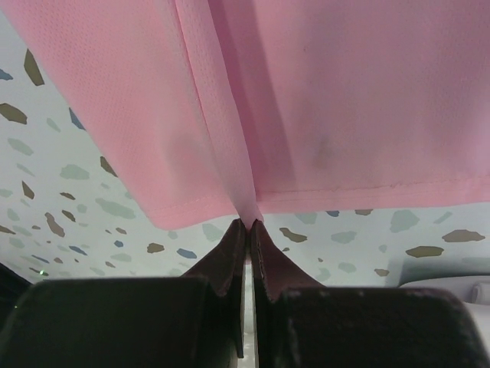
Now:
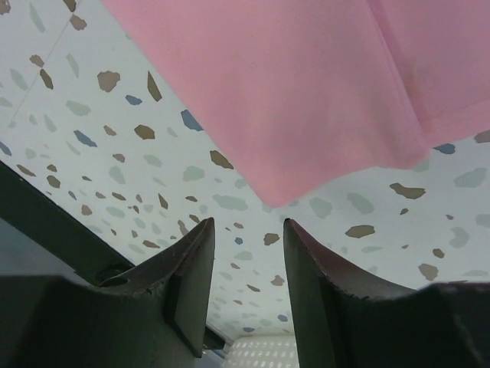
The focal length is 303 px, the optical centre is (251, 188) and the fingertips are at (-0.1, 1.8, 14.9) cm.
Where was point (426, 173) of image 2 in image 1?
[312, 226]
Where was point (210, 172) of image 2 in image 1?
[97, 177]
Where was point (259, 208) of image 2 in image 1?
[148, 220]
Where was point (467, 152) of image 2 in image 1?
[347, 218]
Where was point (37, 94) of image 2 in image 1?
out of view
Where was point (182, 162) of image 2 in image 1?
[62, 158]
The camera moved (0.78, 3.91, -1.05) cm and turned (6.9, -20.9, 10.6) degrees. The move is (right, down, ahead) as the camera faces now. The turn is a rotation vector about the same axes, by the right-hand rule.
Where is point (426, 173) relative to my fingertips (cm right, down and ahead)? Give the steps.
In image 1: (312, 226)
Lens distortion: small
With the camera's turn undone = (312, 226) rotated by (-6.9, 20.9, -10.6) degrees = (456, 248)
Disparity in y = 248 - 173 = 75 px
Pixels from centre = 248 - 188 = 60 px
Depth = (focal length × move down - pixels from centre × move ahead) / disparity = (303 × 3.91 - 60 × (-1.05)) / 75 = (1184.73 - (-63)) / 75 = 1247.73 / 75 = 16.6 cm
Right of the camera ≈ 9.8 cm
Down from the camera ≈ -0.8 cm
Offset = (right, down, depth) - fingertips = (9.8, -0.8, 16.6) - (-0.1, 1.8, 14.9) = (9.9, -2.6, 1.7) cm
Would closing now pinch that exact spot? no
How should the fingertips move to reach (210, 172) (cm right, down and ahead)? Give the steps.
In image 1: (97, 177)
Lens distortion: small
With the camera's turn undone = (97, 177) rotated by (-6.9, 20.9, -10.6) degrees = (222, 229)
Disparity in y = 229 - 172 = 57 px
Pixels from centre = 229 - 188 = 41 px
Depth = (focal length × move down - pixels from centre × move ahead) / disparity = (303 × 3.91 - 41 × (-1.05)) / 57 = (1184.73 - (-43.05)) / 57 = 1227.78 / 57 = 21.5 cm
Right of the camera = (x - centre x) × depth / focal length = (210 - 251) × 21.5 / 303 = -2.9 cm
Down from the camera = (y - centre y) × depth / focal length = (172 - 188) × 21.5 / 303 = -1.1 cm
Offset = (right, down, depth) - fingertips = (-2.9, -1.1, 21.5) - (-0.1, 1.8, 14.9) = (-2.8, -2.9, 6.6) cm
Would closing now pinch that exact spot? no
